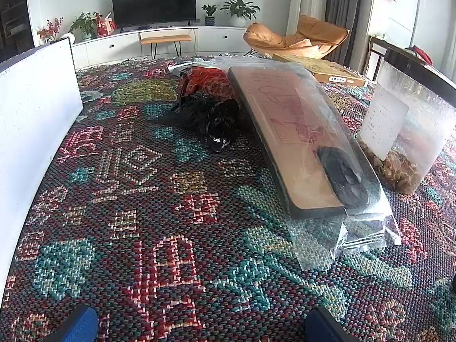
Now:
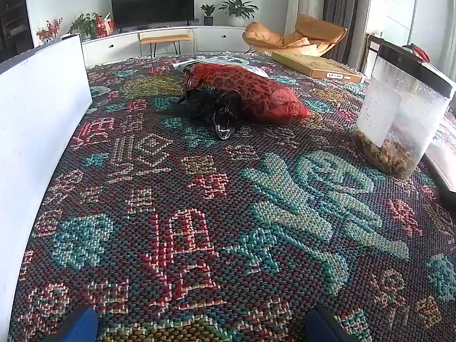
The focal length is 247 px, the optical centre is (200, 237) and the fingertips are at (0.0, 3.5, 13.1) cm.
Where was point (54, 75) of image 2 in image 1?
[43, 80]
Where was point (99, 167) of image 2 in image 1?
[83, 183]
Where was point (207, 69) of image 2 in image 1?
[204, 74]
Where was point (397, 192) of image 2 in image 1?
[402, 210]
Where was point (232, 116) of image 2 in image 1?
[227, 127]
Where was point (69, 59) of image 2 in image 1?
[57, 63]
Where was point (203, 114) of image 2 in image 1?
[197, 123]
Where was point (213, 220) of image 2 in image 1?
[201, 248]
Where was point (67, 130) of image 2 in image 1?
[54, 141]
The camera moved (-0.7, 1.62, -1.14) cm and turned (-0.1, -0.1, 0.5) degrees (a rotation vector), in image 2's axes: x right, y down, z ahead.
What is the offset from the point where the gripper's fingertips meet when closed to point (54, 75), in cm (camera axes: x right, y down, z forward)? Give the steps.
In image 1: (43, 80)
Lens distortion: too large to triangulate
Depth ≈ 15.4 cm
Right of the camera ≈ -12.9 cm
Down from the camera ≈ -14.3 cm
From the fingertips = (right, down, depth) − fingertips = (-12.9, -14.3, 15.4) − (0.0, 3.5, 13.1) = (-12.9, -17.8, 2.3) cm
Is that point where the fingertips would close? no
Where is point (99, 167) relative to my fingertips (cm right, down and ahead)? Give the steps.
In image 1: (83, 183)
Lens distortion: too large to triangulate
Depth ≈ 17.9 cm
Right of the camera ≈ -8.1 cm
Down from the camera ≈ -5.6 cm
From the fingertips = (right, down, depth) − fingertips = (-8.1, -5.6, 17.9) − (0.0, 3.5, 13.1) = (-8.1, -9.1, 4.8) cm
Is that point where the fingertips would close? no
